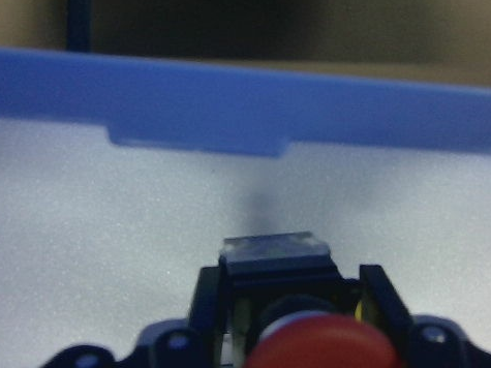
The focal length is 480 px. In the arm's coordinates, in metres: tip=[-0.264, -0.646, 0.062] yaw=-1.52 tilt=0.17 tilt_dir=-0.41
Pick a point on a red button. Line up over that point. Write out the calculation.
Red button: at (318, 339)
Going straight down, the gripper lands at: (289, 293)
Gap right in the image ≈ 0.001 m
Gap up in the image ≈ 0.002 m
Image right, in the arm's axes = (cos(yaw), sin(yaw)) = (cos(-1.52), sin(-1.52)) = (0.051, -0.999)
Image up, in the arm's axes = (-sin(yaw), cos(yaw)) = (0.999, 0.051)
Move = gap right × image right + gap up × image up = 0.001 × (0.051, -0.999) + 0.002 × (0.999, 0.051) = (0.002, -0.001) m
Target = tip + move = (-0.264, -0.646) + (0.002, -0.001) = (-0.262, -0.647) m
Distance to move = √(0.002² + (-0.001)²) = 0.002 m
Lined up already (within 0.02 m)? 0.002 < 0.02, so yes
